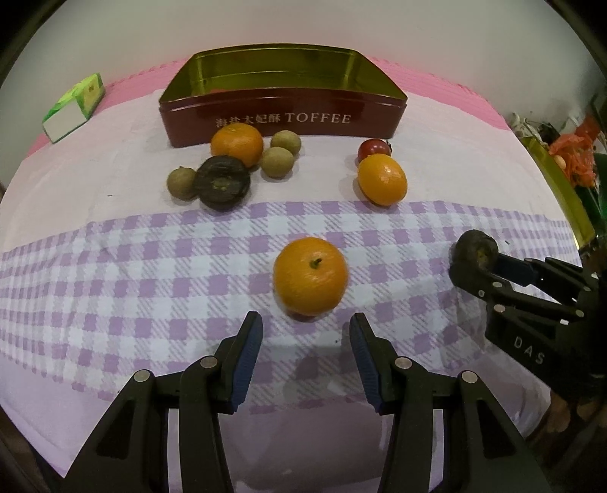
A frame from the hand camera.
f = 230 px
Prompt: The spot at (287, 339) is how far from the camera? Answer in a sentence.
Response: From the lens, the spot at (287, 339) is about 128 mm away.

Prompt: Distance, the spot at (287, 339) to the spot at (489, 305)? Answer in a sentence.
Response: distance from the spot at (287, 339) to the spot at (489, 305) is roughly 121 mm

Prompt: Find the depth of the spot at (489, 305). Answer in a sentence.
Response: The camera is separated from the spot at (489, 305) by 103 mm.

Prompt: Say the depth of the spot at (445, 258). Answer in a sentence.
Response: From the viewpoint of this photo, the spot at (445, 258) is 162 mm away.

